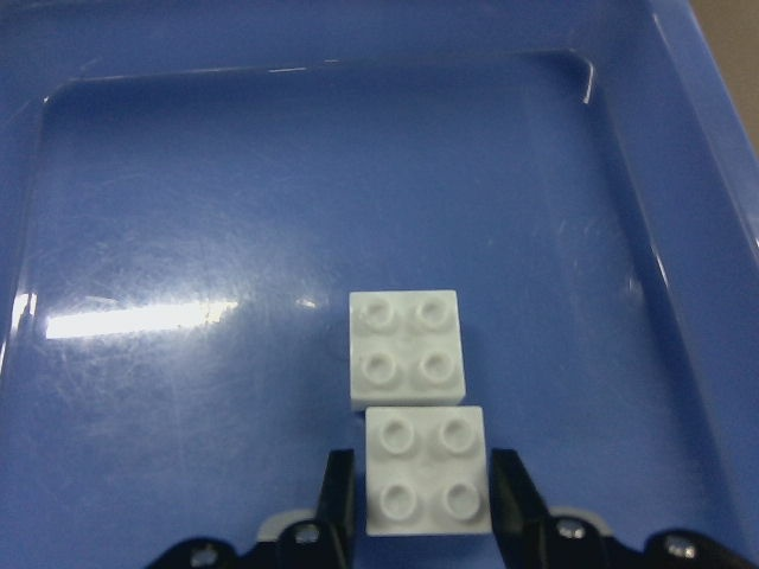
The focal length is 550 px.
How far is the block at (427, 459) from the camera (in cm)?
13.8
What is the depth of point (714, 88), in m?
0.18
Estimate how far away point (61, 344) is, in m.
0.18
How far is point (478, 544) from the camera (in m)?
0.16
